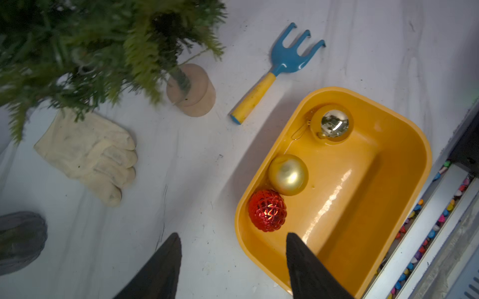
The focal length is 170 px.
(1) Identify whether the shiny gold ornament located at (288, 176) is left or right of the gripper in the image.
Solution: Right
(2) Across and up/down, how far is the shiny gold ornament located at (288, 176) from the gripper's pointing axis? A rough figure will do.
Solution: Right: 0.07 meters / down: 0.05 meters
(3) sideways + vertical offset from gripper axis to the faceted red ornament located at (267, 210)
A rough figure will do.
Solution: Right: 0.04 meters / down: 0.09 meters
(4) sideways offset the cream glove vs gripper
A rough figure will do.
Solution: Left: 0.31 meters
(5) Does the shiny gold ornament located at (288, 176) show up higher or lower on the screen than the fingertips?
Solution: Higher
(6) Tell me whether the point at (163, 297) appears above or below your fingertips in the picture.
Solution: Below
